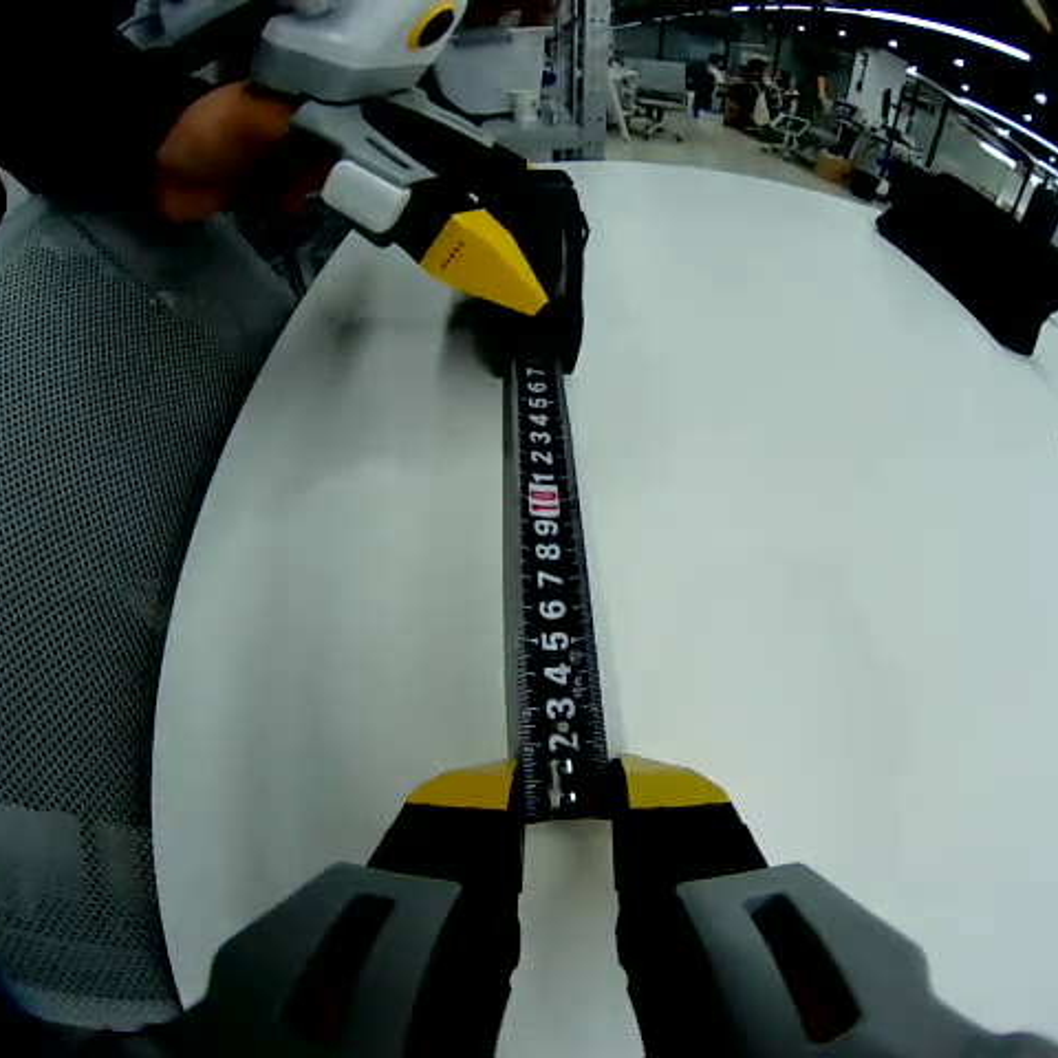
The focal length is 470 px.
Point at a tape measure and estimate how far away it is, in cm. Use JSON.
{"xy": [563, 748], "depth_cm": 11.5}
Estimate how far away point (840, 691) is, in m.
0.13
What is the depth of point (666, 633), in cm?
14.8
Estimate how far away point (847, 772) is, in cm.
12.0
